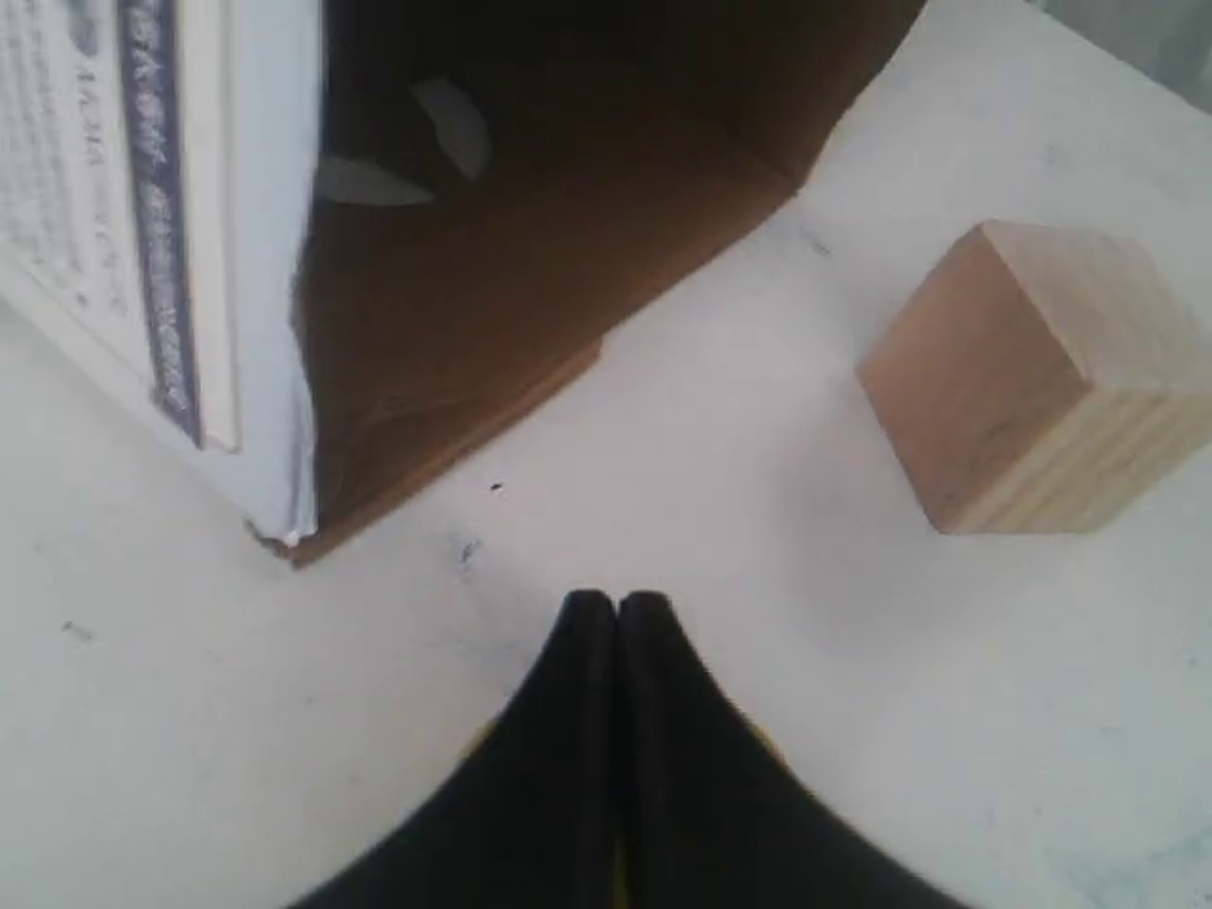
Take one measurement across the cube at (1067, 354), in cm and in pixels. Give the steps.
True size ~ 8.3 cm
Edge pixels: (907, 479), (1164, 279)
Size in the image = sqrt((1164 - 907)**2 + (479 - 279)**2) = 326 px
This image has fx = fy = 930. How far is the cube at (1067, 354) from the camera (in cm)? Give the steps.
Distance from the camera = focal length * true size / size in the image = 930 * 8.3 / 326 = 23.7 cm
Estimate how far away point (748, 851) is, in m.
0.07
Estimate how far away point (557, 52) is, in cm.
34.8
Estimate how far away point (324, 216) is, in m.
0.25
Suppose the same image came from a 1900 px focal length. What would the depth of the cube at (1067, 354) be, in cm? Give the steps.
Distance from the camera = focal length * true size / size in the image = 1900 * 8.3 / 326 = 48.4 cm
